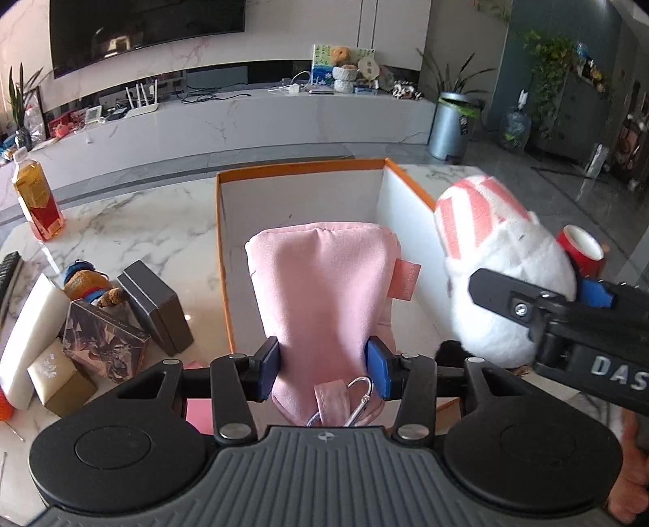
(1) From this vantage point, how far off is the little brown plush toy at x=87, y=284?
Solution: 25.7 cm.
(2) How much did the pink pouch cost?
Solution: Can't tell from the photo.
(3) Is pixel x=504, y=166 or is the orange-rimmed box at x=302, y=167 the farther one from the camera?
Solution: Pixel x=504, y=166.
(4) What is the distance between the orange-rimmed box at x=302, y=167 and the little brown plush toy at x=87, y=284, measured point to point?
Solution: 27.7 cm.
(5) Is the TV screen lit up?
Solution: No, the TV screen is dark.
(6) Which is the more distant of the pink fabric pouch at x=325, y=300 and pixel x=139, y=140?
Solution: Pixel x=139, y=140.
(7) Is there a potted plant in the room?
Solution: Yes, there is a potted plant in the background.
